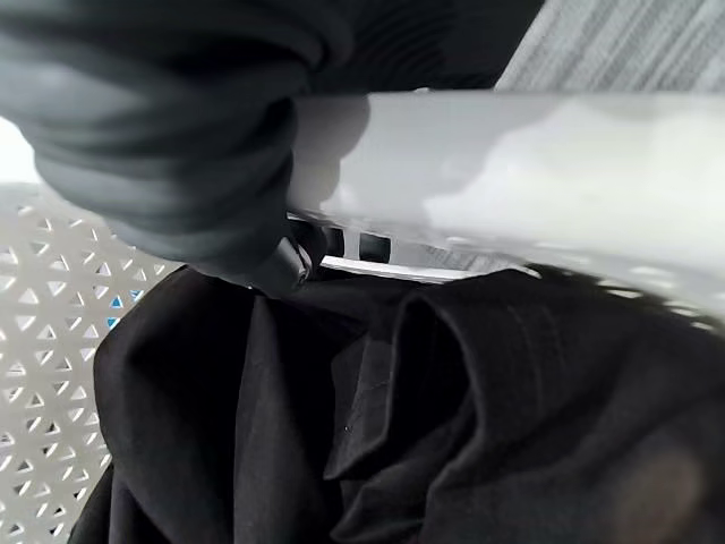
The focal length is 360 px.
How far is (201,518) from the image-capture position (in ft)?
0.34

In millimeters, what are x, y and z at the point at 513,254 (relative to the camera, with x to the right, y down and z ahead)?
(36, -8, 78)

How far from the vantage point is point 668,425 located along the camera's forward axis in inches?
2.99

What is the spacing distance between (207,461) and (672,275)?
0.402 feet

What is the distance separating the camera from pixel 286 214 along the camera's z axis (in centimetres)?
8.0

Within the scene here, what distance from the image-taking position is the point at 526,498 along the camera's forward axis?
7.7cm

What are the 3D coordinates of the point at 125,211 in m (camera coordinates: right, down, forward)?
(-0.037, -0.013, 0.061)

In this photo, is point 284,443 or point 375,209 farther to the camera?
point 284,443

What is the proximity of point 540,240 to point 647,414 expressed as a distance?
0.158 feet

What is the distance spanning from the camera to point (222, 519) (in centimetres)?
10.5

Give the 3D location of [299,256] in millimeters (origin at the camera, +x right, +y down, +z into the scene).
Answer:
(-12, -9, 95)

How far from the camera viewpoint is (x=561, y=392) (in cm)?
8.1

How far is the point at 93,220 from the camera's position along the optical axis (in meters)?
0.14

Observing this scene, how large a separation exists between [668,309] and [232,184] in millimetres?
100

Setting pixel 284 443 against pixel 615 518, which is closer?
pixel 615 518

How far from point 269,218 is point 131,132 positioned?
0.097ft

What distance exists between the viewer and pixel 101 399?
10.4 centimetres

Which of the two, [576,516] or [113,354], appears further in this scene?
[113,354]

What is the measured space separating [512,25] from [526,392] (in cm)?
8.0

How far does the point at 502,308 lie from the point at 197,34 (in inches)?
3.19

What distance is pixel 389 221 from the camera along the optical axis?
0.252 feet
